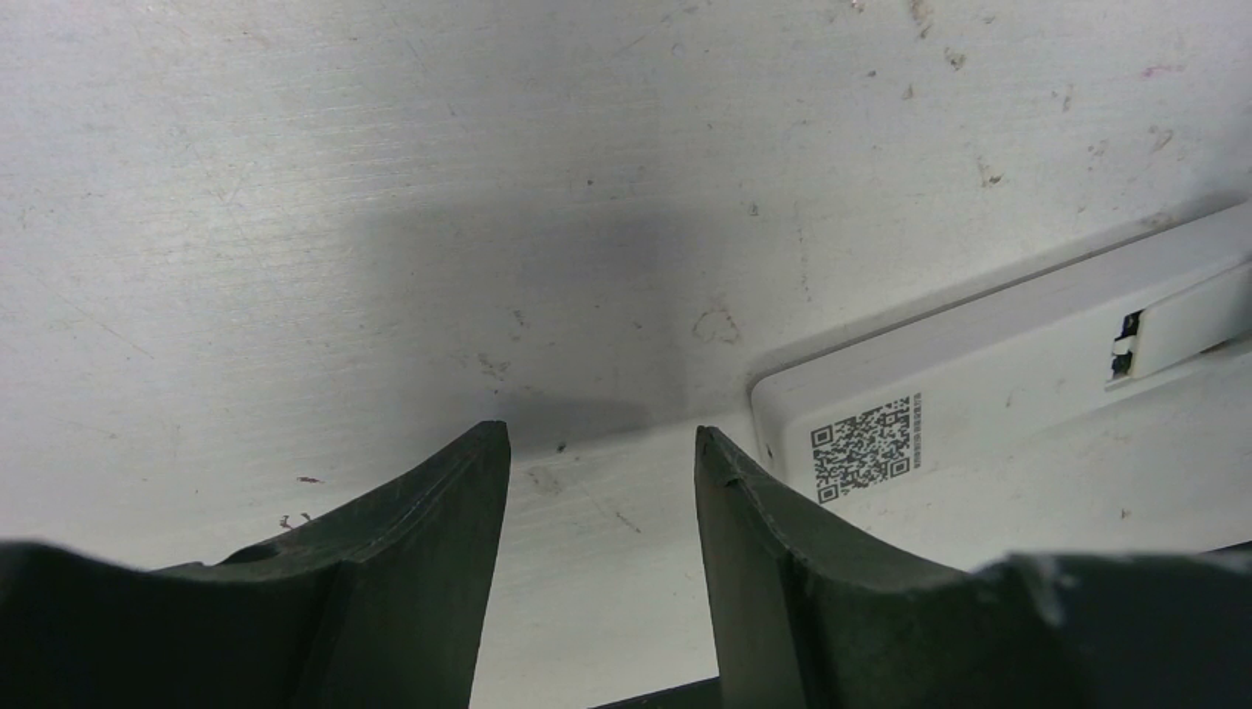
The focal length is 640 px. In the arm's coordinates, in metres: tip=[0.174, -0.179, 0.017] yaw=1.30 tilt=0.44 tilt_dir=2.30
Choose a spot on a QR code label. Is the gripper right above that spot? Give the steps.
QR code label: pixel (867, 449)
Spot straight below the gripper: (592, 411)
Offset right in the picture ≈ 0.064 m
Offset up in the picture ≈ -0.006 m
Picture right, in the arm's axes = (cos(yaw), sin(yaw)) = (cos(1.30), sin(1.30)) = (0.267, 0.964)
Picture up, in the arm's axes = (-sin(yaw), cos(yaw)) = (-0.964, 0.267)
Move = offset right * picture right + offset up * picture up = 0.064 * (0.267, 0.964) + (-0.006) * (-0.964, 0.267) = (0.023, 0.060) m
New position = tip + move = (0.174, -0.179) + (0.023, 0.060) = (0.197, -0.119) m
Distance to move = sqrt(0.023^2 + 0.060^2) = 0.064 m
Lined up (within 0.02 m)? 0.064 >= 0.02, so no
